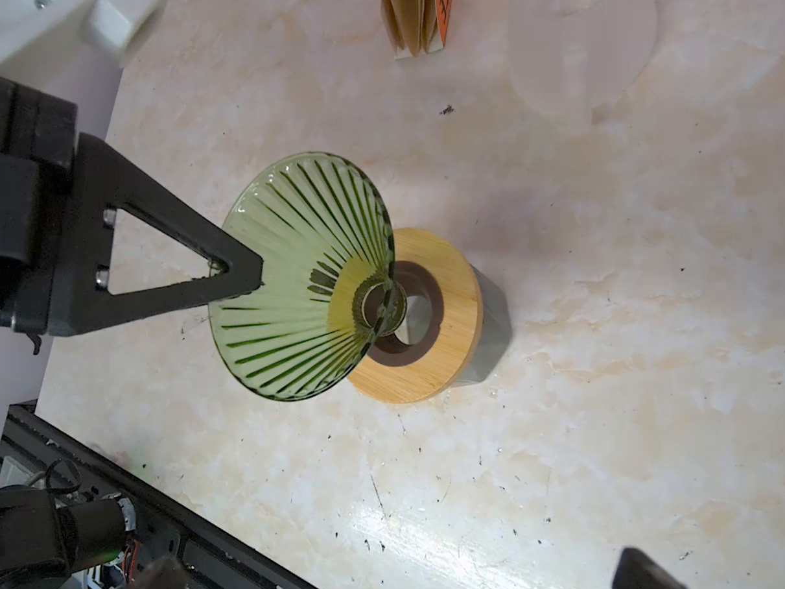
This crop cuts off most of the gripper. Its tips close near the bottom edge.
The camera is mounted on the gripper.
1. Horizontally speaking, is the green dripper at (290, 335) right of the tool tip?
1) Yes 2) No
2)
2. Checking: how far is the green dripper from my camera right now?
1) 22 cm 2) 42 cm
1)
